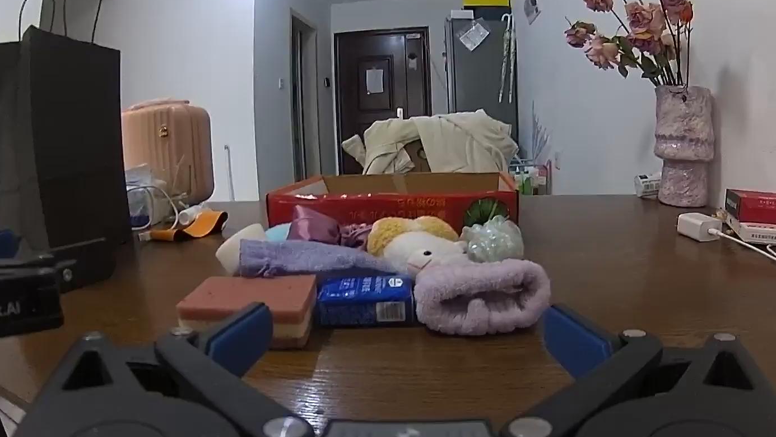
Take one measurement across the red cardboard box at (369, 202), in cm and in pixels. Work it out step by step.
Physical size ≈ 32.5 cm
Endpoints: (266, 202), (517, 202)
Apparent size = 517 − 266 = 251 px
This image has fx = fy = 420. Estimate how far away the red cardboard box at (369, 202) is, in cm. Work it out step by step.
Depth = focal length × physical size / apparent size = 420 × 32.5 / 251 = 54.4 cm
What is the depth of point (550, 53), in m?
2.063
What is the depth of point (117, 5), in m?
2.804
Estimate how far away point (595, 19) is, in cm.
132.6
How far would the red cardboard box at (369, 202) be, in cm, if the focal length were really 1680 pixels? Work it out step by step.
Depth = focal length × physical size / apparent size = 1680 × 32.5 / 251 = 217.5 cm
